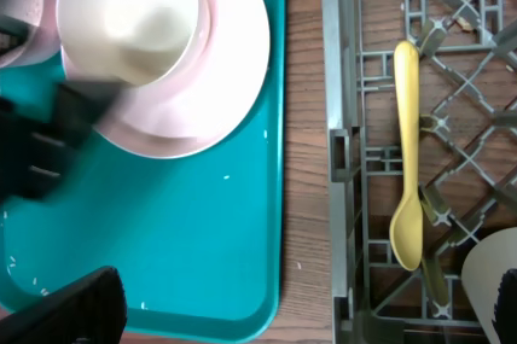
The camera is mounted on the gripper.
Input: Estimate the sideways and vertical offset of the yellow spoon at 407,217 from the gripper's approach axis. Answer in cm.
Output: Move the gripper 6.5 cm to the right and 8.2 cm down.
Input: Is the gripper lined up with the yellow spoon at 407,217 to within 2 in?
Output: no
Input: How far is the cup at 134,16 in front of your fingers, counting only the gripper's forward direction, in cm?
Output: Something like 28.2 cm.
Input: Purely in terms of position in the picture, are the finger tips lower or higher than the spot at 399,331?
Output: The finger tips are higher in the picture.
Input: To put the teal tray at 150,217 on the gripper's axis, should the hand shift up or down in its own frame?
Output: For pointing at the teal tray at 150,217, the required vertical shift in the tool frame is down.
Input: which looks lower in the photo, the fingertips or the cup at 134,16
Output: The fingertips are lower in the photo.
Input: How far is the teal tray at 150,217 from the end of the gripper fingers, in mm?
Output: 297 mm away.
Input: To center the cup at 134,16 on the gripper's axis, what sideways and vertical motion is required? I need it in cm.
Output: To line the gripper up with the cup at 134,16 in its own frame, it should move 15.4 cm to the left and 3.3 cm up.
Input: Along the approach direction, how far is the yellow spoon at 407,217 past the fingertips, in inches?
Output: 5.8 in forward.
